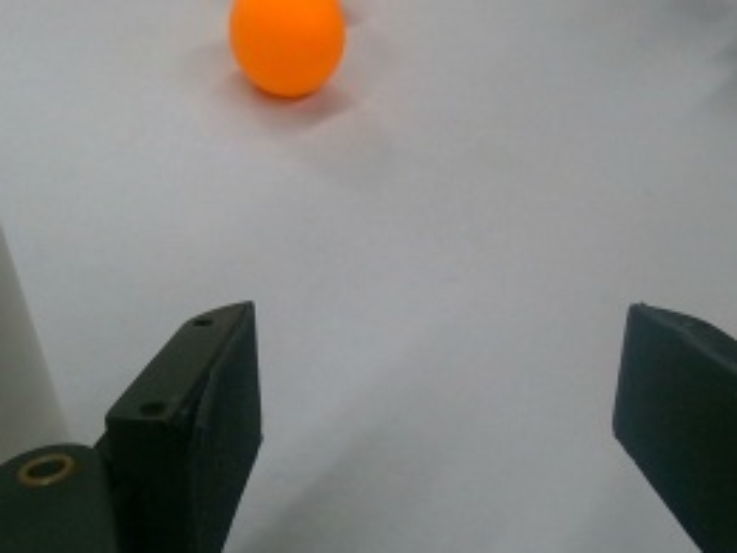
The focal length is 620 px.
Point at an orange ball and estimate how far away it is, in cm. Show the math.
Position in the image: (287, 32)
Edge pixels: (233, 48), (344, 48)
Size in the image = 344 - 233 = 111 px
Real size: about 3.7 cm
Distance from the camera = focal length * real size / size in the image = 620 * 3.7 / 111 = 20.7 cm
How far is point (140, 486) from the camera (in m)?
0.069
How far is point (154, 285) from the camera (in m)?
0.169
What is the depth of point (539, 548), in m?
0.144
